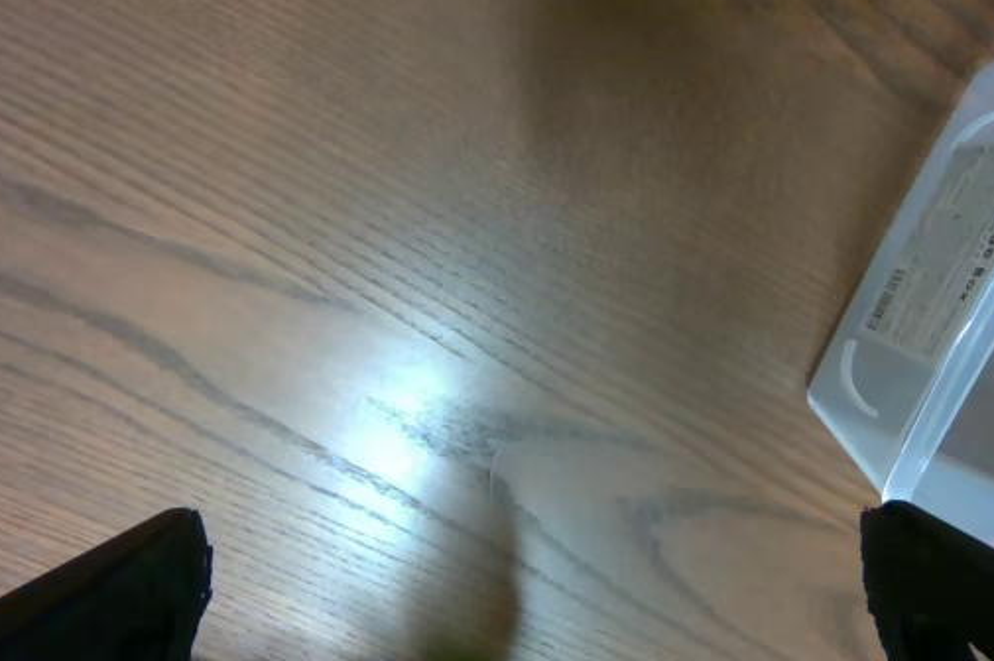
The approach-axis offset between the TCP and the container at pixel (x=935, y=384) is 91 millimetres.
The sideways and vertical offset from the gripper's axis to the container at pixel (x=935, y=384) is 114 millimetres right and 32 millimetres down.
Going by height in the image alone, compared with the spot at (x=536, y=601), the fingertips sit higher.
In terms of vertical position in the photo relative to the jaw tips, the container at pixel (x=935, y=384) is further up.
